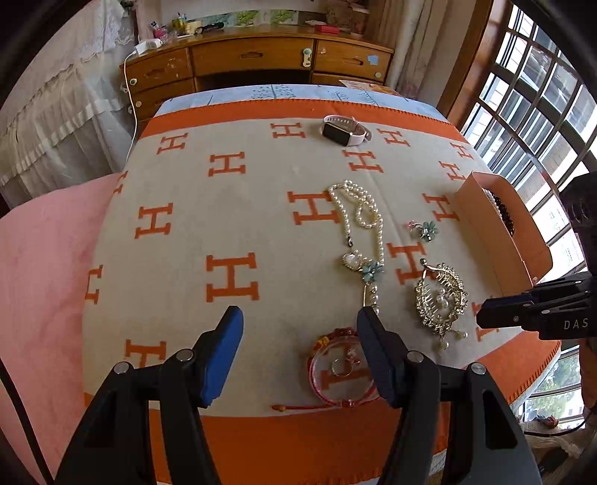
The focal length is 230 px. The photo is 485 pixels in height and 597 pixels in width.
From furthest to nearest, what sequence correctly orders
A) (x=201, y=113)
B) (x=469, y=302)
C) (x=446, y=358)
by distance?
(x=201, y=113)
(x=469, y=302)
(x=446, y=358)

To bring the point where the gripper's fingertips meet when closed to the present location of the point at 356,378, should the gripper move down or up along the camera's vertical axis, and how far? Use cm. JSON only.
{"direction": "down", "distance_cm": 6.5}

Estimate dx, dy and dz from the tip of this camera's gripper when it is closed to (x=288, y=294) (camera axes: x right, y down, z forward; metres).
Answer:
(-0.007, -0.001, 0.059)

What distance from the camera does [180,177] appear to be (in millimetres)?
244

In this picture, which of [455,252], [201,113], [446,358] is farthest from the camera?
[201,113]

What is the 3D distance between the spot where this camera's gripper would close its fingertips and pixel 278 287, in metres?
0.064

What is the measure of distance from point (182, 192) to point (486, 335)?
38.2 cm

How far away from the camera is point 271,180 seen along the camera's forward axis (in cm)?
24.8

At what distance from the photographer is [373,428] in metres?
0.138

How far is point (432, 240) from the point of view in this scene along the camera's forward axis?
0.745 feet

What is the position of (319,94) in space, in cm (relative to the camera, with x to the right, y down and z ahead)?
(4.5, -31.8, 37.8)

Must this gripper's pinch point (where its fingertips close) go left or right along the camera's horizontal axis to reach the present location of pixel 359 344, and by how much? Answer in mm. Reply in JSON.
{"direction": "right", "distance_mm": 51}

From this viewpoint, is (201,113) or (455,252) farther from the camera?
(201,113)

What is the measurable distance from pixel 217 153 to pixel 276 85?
0.864 ft

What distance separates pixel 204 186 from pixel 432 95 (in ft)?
3.332

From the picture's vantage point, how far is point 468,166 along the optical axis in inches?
12.47

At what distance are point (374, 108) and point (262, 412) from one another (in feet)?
1.618

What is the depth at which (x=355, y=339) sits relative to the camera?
0.172 m

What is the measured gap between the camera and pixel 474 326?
7.17 inches

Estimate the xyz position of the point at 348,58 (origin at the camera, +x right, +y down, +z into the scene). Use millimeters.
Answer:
(214, -809, 679)

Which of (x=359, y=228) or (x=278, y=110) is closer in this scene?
(x=359, y=228)

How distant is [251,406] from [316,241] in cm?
15.5

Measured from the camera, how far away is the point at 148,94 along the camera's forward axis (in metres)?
0.672

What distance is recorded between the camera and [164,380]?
0.199 feet

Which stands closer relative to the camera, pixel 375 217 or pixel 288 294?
pixel 288 294

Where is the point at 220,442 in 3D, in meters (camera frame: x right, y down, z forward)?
(-0.060, 0.148, 0.126)

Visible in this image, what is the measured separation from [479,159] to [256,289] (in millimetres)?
503
